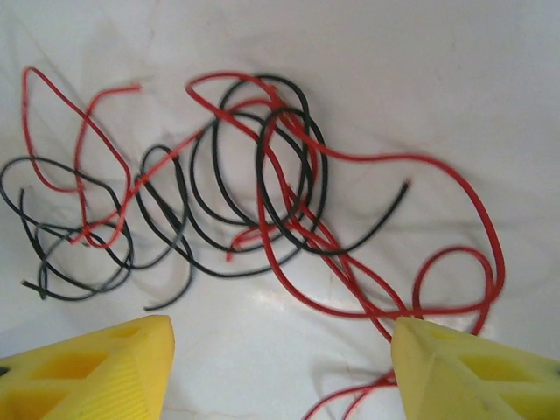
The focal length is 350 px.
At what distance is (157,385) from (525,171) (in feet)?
0.538

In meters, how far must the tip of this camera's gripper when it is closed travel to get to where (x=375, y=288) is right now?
0.107

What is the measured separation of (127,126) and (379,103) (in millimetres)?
172

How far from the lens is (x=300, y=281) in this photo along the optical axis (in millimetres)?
206

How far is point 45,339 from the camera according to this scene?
338mm

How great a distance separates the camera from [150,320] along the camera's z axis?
84 mm

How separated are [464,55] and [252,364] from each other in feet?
0.710

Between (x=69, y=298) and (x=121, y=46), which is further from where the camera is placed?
(x=69, y=298)

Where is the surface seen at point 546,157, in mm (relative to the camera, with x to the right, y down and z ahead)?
(114, -22, 145)

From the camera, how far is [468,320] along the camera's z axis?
0.170m

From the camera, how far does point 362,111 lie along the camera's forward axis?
0.173 meters

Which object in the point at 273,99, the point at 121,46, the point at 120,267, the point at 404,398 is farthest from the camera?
the point at 120,267

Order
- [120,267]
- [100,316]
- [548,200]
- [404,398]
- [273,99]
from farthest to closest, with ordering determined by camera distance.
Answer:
[100,316] > [120,267] > [273,99] > [548,200] > [404,398]

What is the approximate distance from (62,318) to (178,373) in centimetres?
13.8

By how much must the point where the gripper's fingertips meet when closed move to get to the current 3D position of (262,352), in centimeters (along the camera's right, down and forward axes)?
(-1.2, 6.1, 13.4)

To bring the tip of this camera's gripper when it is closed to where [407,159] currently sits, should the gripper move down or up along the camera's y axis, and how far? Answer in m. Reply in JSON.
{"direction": "up", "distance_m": 0.058}

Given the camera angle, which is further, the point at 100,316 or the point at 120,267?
the point at 100,316

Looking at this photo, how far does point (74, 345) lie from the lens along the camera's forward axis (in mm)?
73

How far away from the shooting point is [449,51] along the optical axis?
0.500 feet

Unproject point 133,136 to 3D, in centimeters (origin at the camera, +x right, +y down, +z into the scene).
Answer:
(-10.1, -5.2, 24.0)

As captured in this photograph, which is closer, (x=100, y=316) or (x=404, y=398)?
(x=404, y=398)

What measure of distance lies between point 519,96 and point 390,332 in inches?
5.12

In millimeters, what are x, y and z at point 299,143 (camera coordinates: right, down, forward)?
(12, -36, 189)

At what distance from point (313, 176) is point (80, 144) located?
191 millimetres

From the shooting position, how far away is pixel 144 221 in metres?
0.250

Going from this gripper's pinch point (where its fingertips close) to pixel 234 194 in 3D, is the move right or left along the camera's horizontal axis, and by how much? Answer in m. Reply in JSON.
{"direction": "left", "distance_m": 0.029}

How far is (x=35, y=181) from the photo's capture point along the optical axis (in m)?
0.297
